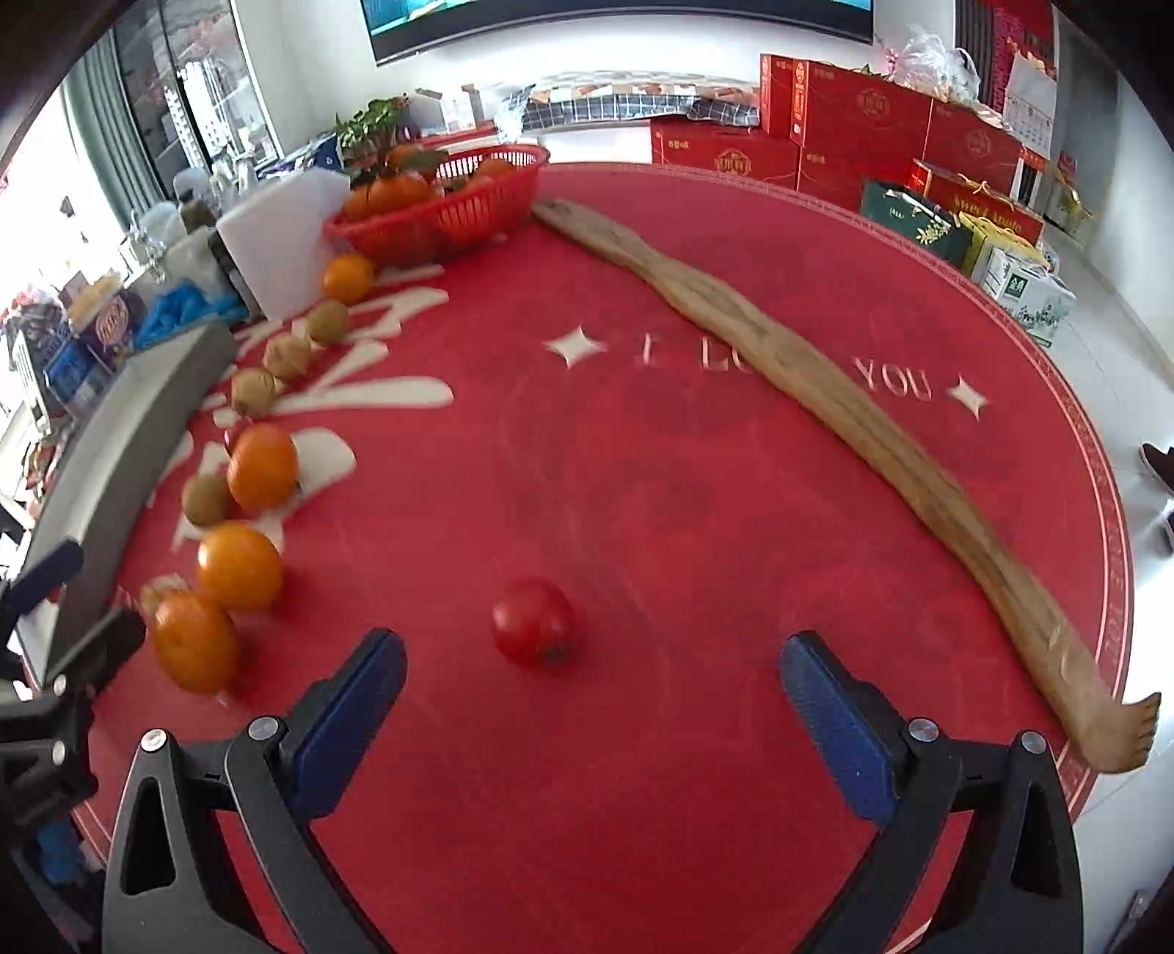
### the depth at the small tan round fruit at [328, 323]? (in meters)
about 0.21m

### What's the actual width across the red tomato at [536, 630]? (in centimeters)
about 2cm

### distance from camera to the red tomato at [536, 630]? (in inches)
about 4in

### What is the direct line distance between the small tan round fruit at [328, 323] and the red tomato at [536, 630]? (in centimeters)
about 22cm

